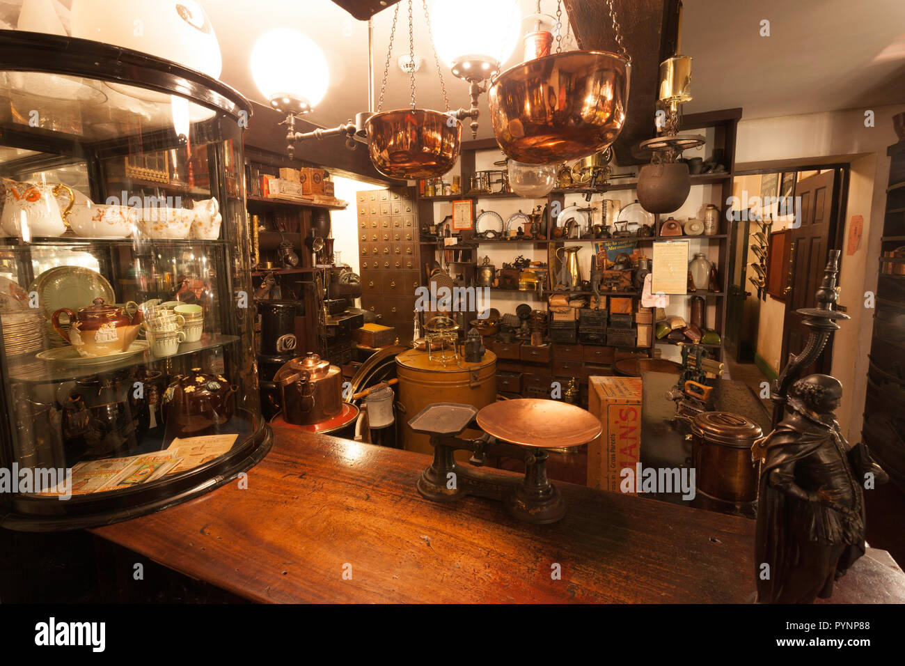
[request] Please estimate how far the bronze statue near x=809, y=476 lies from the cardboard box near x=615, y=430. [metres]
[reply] roughly 0.980 metres
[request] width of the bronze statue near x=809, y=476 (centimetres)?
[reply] That'd be about 21.4 centimetres.
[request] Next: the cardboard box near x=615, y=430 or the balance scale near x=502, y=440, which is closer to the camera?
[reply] The balance scale, it seems.
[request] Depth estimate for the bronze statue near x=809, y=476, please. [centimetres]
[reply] 88.5 centimetres or so.
